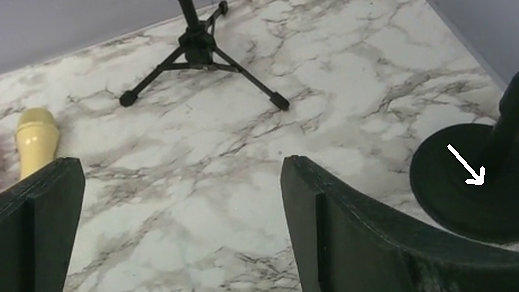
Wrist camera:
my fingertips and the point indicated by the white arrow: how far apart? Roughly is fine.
331 millimeters.
